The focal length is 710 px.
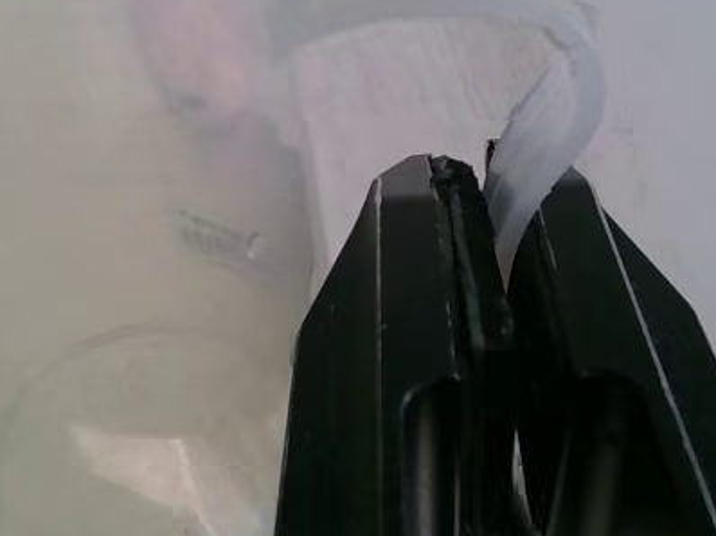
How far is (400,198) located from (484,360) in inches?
0.76

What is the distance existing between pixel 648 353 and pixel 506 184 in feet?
0.074

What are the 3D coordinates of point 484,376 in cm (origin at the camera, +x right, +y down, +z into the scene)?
(1.1, 0.9, 6.1)

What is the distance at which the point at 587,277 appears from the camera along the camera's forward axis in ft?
0.204

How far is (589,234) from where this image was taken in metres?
0.066

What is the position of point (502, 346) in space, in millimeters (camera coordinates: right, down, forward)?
(13, 7, 61)

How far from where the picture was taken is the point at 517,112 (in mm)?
80

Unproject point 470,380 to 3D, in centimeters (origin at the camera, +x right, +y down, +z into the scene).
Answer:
(1.0, 0.9, 5.9)

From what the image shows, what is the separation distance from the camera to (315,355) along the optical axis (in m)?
0.062

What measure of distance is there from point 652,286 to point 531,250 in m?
0.011

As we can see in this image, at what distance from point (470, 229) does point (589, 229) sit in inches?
0.45

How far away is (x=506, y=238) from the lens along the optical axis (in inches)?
2.69

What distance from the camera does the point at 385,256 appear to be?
6.5 cm

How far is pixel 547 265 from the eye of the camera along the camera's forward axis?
6.3 cm

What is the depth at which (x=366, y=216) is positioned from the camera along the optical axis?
7.2 centimetres

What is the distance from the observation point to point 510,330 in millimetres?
62
